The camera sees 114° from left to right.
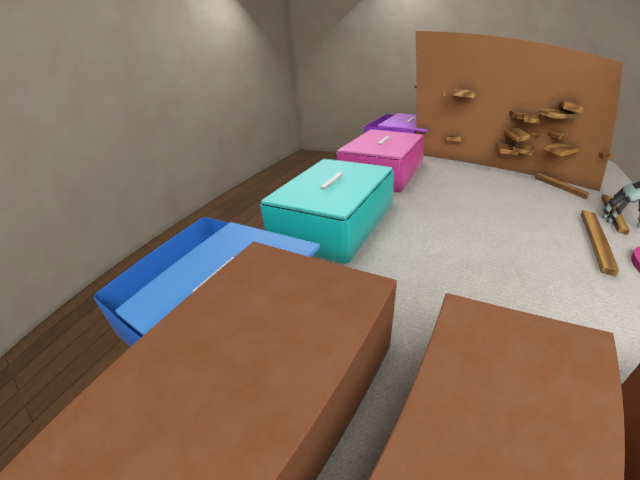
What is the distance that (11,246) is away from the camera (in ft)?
4.094

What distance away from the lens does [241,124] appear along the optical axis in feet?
9.146

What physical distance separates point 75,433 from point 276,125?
3350 millimetres

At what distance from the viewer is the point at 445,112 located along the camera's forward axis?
99.6 cm

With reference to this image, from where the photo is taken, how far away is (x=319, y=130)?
11.412 ft

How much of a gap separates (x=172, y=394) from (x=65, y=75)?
81.31 inches

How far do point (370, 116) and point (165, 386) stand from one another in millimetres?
3235

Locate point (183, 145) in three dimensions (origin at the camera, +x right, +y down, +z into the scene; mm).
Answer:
(-1069, -740, 2283)

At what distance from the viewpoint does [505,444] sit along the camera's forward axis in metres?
0.187

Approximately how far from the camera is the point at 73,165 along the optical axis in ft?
5.037

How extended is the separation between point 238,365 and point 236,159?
279.6 cm

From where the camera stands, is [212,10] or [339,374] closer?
[339,374]

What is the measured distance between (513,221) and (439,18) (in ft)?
8.266

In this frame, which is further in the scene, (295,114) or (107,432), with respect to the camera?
(295,114)

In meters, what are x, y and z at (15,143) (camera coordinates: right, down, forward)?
(-1.699, -0.538, 1.155)

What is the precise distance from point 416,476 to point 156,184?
2423mm

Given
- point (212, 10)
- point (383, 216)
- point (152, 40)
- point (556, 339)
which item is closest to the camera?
point (556, 339)

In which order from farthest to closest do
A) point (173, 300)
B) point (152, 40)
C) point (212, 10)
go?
1. point (212, 10)
2. point (152, 40)
3. point (173, 300)

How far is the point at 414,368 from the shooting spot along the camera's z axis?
40.5 cm

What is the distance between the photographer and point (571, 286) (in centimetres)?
48.6

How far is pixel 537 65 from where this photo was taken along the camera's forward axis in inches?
29.35

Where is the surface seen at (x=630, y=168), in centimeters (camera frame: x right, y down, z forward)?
(286.6, -66.0, 191.7)

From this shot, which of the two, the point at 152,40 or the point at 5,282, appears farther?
the point at 152,40
